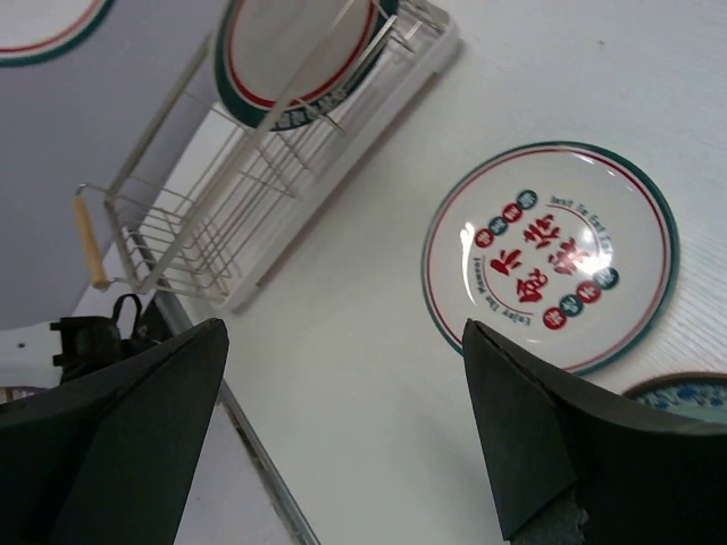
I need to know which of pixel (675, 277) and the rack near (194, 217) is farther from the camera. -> rack near (194, 217)
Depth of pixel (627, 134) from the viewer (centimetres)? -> 35.8
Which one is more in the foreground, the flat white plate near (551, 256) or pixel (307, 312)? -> flat white plate near (551, 256)
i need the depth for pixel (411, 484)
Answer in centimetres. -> 40.1
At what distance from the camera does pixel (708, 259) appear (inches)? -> 12.2
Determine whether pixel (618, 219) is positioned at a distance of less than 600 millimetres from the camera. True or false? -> true
